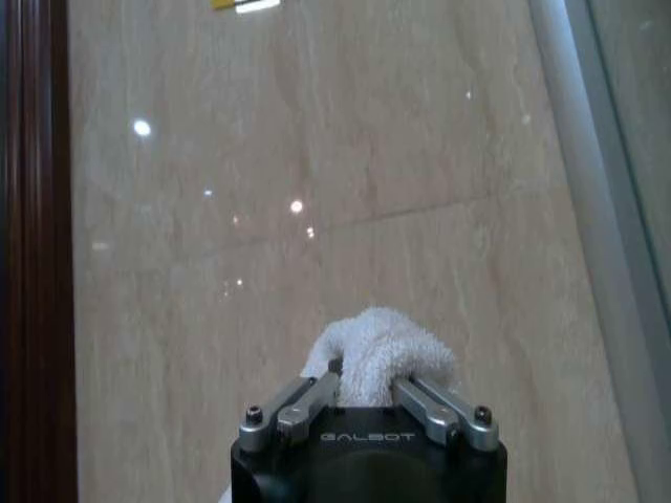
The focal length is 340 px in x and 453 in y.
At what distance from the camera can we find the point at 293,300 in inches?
10.98

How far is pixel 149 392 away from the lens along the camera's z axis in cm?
27.6

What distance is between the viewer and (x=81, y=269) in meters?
0.293

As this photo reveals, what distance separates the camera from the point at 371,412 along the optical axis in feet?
0.490

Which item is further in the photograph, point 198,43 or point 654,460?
point 198,43

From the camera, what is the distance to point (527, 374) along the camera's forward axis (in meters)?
0.262

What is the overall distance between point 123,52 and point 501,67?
1.141 ft

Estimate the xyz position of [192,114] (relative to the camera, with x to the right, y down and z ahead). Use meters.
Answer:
(-0.130, -0.095, 0.305)

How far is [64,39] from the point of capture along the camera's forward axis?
0.336m

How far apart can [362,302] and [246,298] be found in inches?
3.73

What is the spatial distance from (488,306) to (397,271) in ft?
0.243

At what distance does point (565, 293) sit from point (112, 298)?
14.72 inches

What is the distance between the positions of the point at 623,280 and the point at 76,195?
18.27 inches

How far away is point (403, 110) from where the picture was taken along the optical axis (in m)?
0.295

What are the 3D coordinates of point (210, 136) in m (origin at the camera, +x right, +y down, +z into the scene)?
(-0.112, -0.079, 0.301)

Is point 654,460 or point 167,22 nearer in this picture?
point 654,460

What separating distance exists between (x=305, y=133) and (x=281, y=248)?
0.258ft

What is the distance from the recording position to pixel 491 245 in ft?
0.908

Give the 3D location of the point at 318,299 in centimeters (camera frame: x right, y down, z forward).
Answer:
(-1.6, 2.6, 27.8)

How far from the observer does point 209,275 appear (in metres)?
0.286
